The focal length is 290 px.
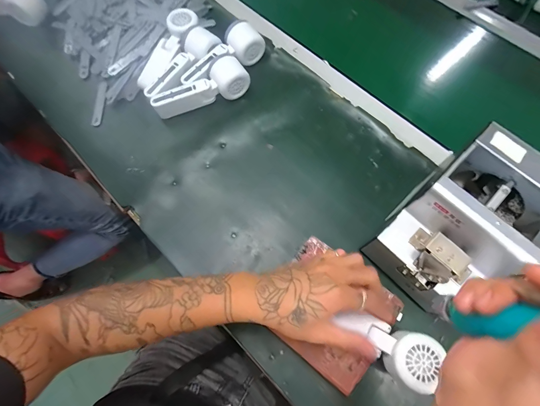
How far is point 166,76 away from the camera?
49.9cm

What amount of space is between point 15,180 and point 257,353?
74.4cm

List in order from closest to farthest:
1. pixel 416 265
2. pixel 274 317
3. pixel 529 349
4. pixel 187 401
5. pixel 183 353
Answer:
pixel 529 349 → pixel 274 317 → pixel 416 265 → pixel 187 401 → pixel 183 353

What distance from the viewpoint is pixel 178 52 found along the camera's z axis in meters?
0.527

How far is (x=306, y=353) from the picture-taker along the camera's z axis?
348 mm

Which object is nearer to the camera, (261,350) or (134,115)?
(261,350)

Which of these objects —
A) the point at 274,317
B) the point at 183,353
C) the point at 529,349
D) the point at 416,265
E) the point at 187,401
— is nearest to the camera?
the point at 529,349

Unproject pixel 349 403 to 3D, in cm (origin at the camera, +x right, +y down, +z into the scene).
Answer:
(10.1, 25.4, 36.9)

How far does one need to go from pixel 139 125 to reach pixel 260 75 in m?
0.240

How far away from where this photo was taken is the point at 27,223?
72.1cm

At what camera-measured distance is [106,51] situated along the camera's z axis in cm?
56.2

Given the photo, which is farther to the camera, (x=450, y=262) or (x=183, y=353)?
(x=183, y=353)

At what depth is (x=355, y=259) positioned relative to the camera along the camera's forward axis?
13.21 inches

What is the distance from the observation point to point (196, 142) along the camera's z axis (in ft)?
1.609

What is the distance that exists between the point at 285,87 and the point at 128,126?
0.972 ft

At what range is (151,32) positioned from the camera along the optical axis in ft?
1.844

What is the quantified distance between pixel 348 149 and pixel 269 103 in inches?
6.47

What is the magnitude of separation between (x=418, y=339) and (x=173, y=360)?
388mm

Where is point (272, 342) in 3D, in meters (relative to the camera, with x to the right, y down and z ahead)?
(0.004, 0.183, 0.383)

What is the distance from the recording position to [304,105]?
1.698 feet

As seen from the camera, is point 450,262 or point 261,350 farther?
point 261,350

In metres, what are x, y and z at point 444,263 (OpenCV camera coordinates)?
(0.193, 0.067, 0.322)

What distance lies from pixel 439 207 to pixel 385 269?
140mm
